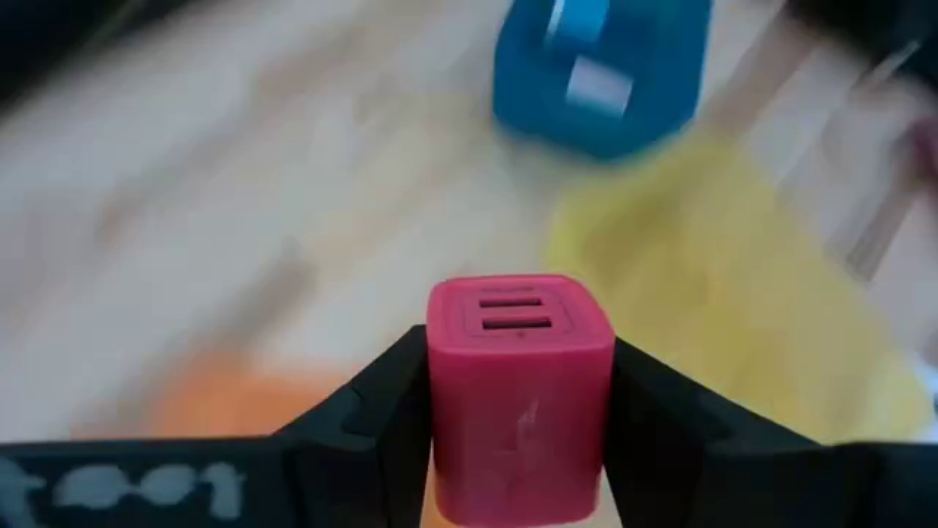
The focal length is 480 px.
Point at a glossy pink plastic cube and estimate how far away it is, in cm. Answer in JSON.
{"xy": [519, 389], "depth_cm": 7.6}
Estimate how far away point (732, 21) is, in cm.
41.1
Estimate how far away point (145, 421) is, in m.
0.242
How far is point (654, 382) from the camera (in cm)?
7.8
